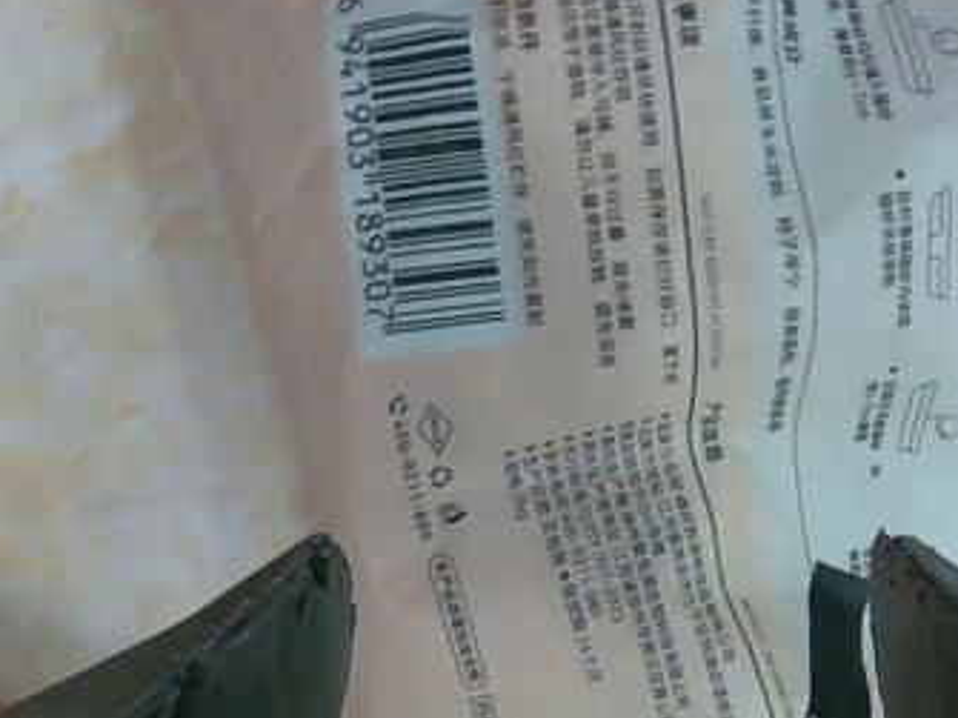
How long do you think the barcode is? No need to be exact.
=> Approximately 7 centimeters
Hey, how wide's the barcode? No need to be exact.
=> Approximately 3 centimeters
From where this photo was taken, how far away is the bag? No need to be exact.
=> Approximately 22 centimeters
